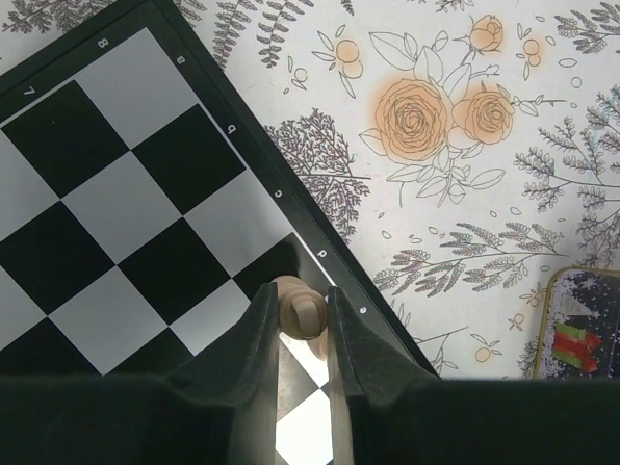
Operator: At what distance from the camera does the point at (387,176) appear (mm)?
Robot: around 212 mm
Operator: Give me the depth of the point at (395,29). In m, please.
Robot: around 0.207 m
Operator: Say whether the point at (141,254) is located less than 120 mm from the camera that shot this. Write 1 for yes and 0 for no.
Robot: 0
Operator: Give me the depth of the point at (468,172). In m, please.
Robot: around 0.222 m
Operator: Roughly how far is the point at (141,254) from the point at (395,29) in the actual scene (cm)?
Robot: around 15.0 cm
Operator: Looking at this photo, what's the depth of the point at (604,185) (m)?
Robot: around 0.241 m
